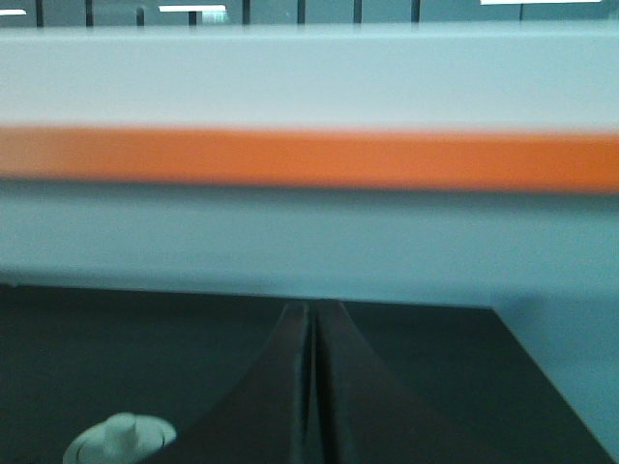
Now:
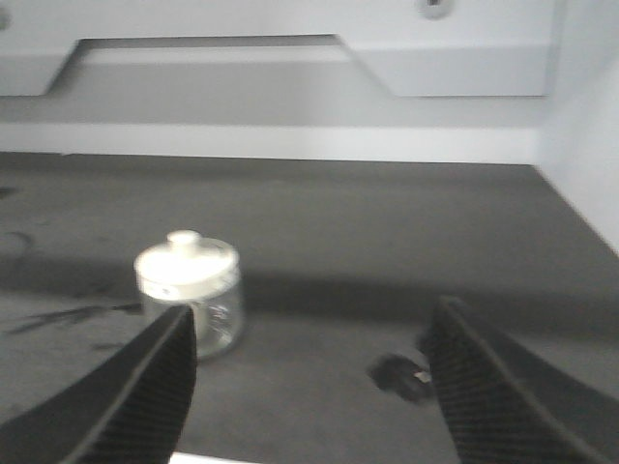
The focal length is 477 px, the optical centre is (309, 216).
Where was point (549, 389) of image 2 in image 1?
on the gripper
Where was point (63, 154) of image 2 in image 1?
[8, 288]
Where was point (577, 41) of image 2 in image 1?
hidden
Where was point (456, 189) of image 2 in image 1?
[424, 341]
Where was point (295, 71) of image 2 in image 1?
hidden
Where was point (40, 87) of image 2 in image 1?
out of view
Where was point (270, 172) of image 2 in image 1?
[230, 315]
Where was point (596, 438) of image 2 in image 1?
on the gripper
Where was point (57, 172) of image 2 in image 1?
out of view
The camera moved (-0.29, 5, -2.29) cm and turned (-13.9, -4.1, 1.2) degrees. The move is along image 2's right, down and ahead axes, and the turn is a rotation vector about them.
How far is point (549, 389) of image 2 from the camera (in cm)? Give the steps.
Match in image 1: it moves with the camera, so can't triangulate
Estimated depth ~ 7.9 cm
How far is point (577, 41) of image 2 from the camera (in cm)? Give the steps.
Match in image 1: hidden, so can't triangulate
Estimated depth ~ 72.0 cm
